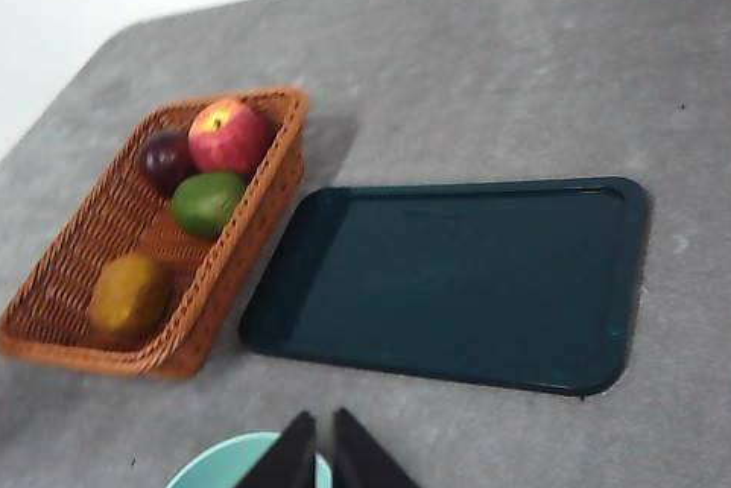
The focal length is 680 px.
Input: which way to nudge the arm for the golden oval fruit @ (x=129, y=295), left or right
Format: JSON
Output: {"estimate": "left"}
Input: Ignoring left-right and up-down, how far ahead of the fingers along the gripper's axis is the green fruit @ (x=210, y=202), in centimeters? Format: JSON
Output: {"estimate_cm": 42.6}
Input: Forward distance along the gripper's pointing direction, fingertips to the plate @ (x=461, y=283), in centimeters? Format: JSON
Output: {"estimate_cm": 31.9}
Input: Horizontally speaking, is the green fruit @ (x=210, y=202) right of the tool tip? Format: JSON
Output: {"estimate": false}
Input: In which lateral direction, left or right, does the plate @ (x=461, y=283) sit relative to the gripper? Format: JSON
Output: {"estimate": "right"}
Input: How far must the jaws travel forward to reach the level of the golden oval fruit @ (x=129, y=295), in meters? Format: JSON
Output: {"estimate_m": 0.379}
